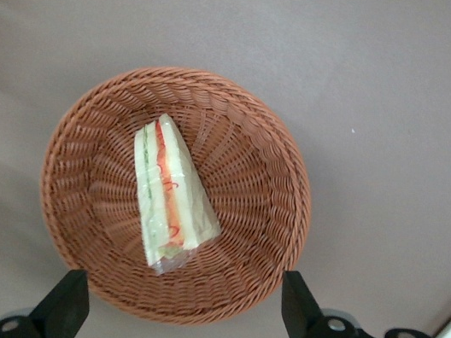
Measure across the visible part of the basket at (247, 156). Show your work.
Physical size ≈ 28.8 cm
Opposite edges: (80, 99), (271, 290)
Apparent size = √((271 − 80)² + (290 − 99)²) = 270 px
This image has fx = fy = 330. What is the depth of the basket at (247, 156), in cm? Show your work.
Depth = focal length × physical size / apparent size = 330 × 28.8 / 270 = 35.2 cm
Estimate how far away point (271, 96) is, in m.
0.37
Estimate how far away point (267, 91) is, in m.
0.37
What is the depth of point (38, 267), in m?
0.45
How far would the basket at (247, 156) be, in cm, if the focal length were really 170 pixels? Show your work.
Depth = focal length × physical size / apparent size = 170 × 28.8 / 270 = 18.1 cm
